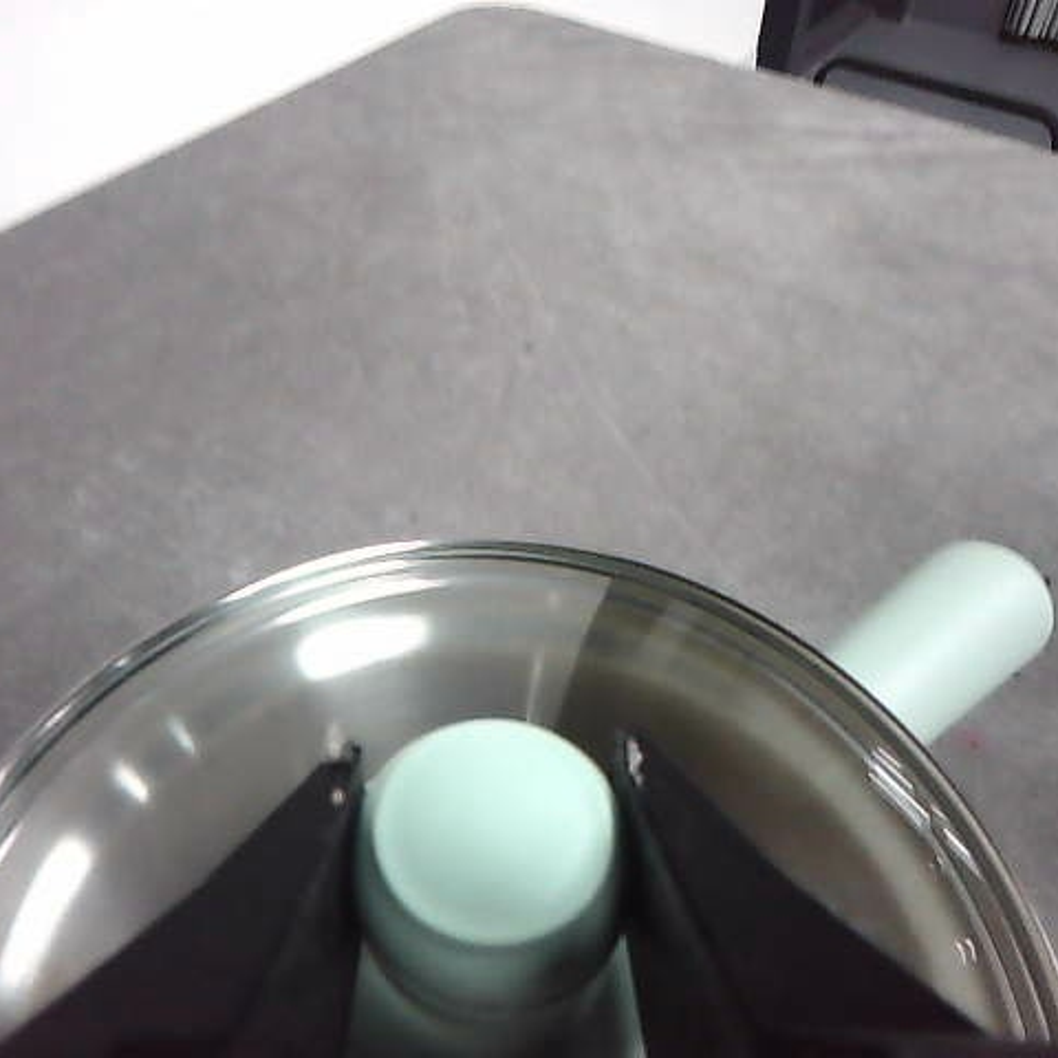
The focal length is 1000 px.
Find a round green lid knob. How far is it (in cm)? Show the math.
Pixel: (486, 847)
Endpoints: (487, 719), (487, 1012)
Apparent size = 1012 − 719 = 293 px
Physical size ≈ 2.8 cm
Depth = focal length × physical size ÷ apparent size = 1000 × 2.8 ÷ 293 = 9.6 cm
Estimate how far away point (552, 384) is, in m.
0.47
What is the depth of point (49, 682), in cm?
34.4
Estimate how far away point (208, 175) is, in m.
0.59
